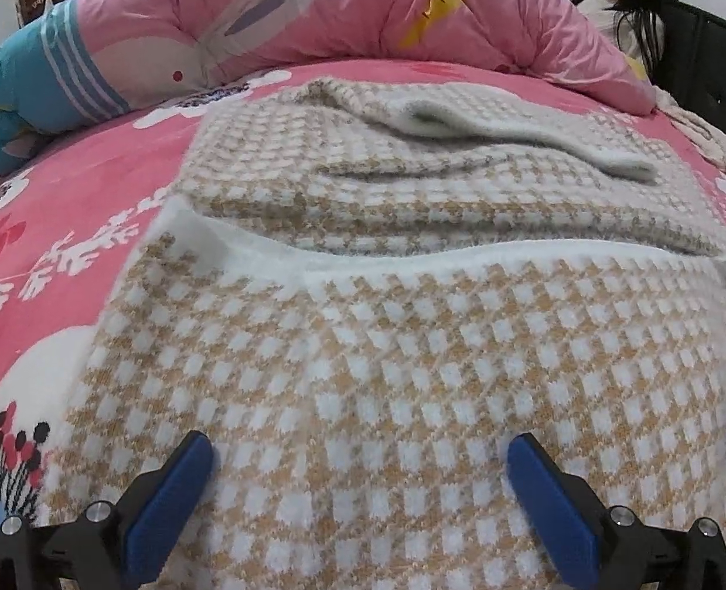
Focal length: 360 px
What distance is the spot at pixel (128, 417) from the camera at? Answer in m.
Approx. 0.097 m.
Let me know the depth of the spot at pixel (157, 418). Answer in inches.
Approx. 4.0 in.
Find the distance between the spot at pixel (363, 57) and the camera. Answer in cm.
Approx. 55.1 cm.
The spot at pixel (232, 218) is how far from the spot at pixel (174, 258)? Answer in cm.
Approx. 3.6 cm.
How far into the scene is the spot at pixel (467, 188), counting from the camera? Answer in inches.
Approx. 6.6 in.
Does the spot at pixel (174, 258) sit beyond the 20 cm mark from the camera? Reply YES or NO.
NO.
